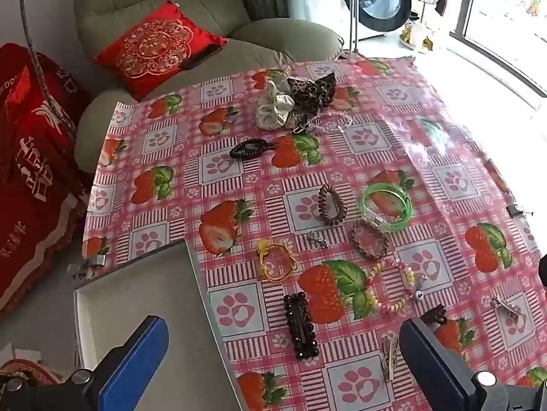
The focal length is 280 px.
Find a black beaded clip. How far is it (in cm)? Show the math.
Location: (301, 326)
Opposite edges: (292, 293), (309, 358)
Apparent size = √((309 − 292)² + (358 − 293)²) = 67 px
Actual size ≈ 8.1 cm
Distance = focal length × actual size ÷ apparent size = 280 × 8.1 ÷ 67 = 33.9 cm
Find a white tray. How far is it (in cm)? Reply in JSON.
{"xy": [136, 291], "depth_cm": 35.5}
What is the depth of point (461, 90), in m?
1.379
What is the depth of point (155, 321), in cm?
10.5
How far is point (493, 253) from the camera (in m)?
0.331
